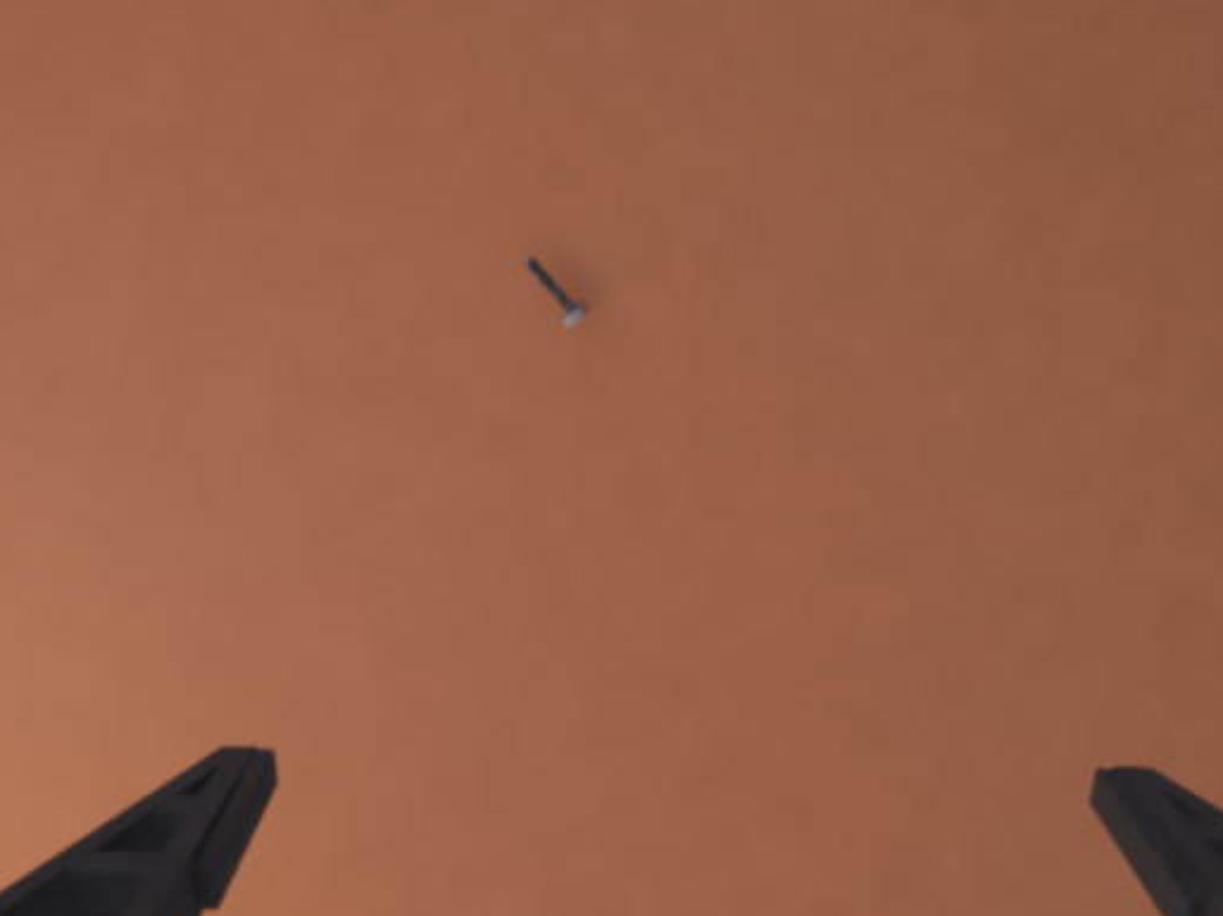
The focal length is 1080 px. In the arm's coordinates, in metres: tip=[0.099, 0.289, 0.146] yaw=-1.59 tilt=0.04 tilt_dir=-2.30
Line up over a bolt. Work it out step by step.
Bolt: pixel (557, 293)
Where the gripper would land: (614, 297)
Offset right in the picture ≈ -0.017 m
Offset up in the picture ≈ 0.003 m
Picture right, in the arm's axes = (cos(yaw), sin(yaw)) = (cos(-1.59), sin(-1.59)) = (-0.019, -1.000)
Picture up, in the arm's axes = (-sin(yaw), cos(yaw)) = (1.000, -0.019)
Move = offset right × picture right + offset up × picture up = -0.017 × (-0.019, -1.000) + 0.003 × (1.000, -0.019) = (0.003, 0.017) m
New position = tip + move = (0.099, 0.289) + (0.003, 0.017) = (0.102, 0.306) m
Distance to move = √(0.003² + 0.017²) = 0.017 m
Lined up already (within 0.02 m)? 0.017 < 0.02, so yes
